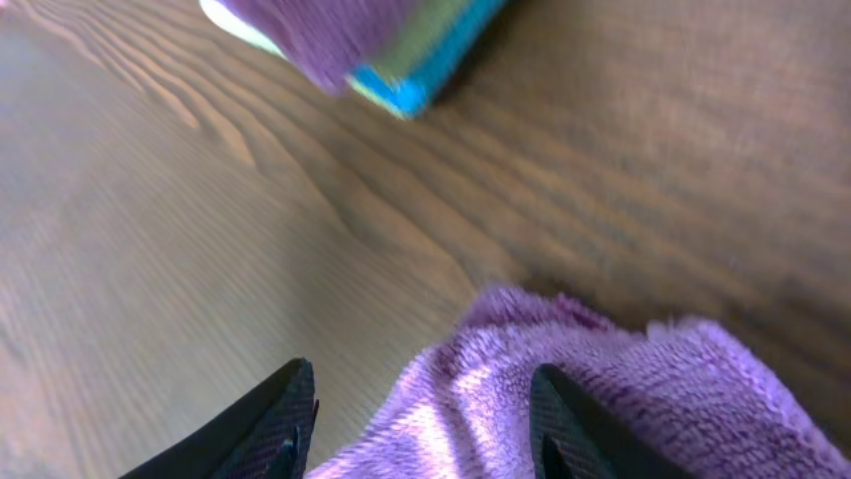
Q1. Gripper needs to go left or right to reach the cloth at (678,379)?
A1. right

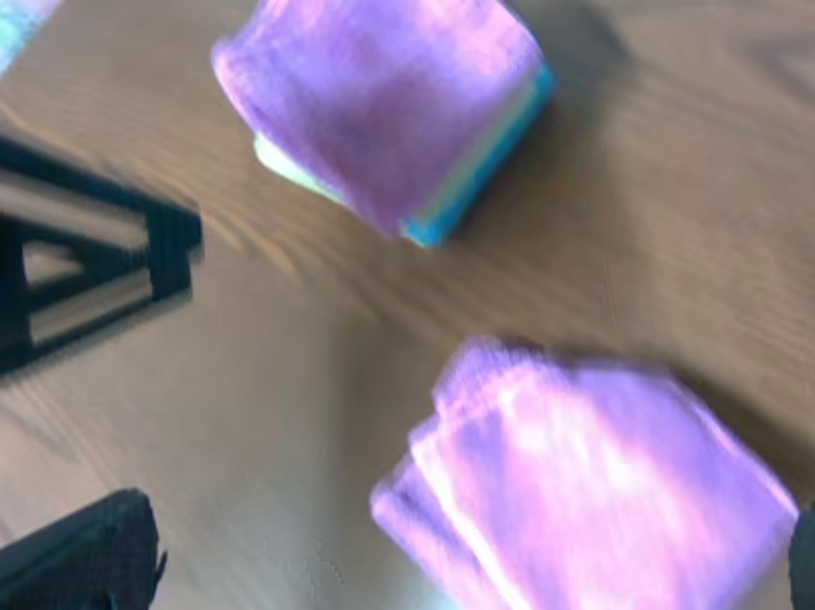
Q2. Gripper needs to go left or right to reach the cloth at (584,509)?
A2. right

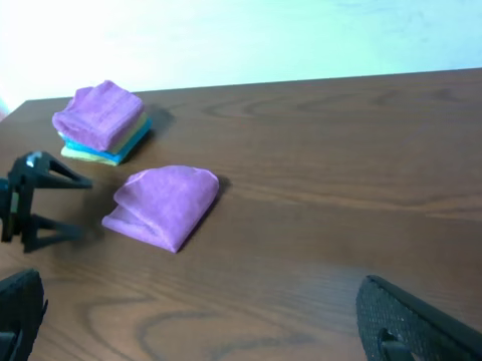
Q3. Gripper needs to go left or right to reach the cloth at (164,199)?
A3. left

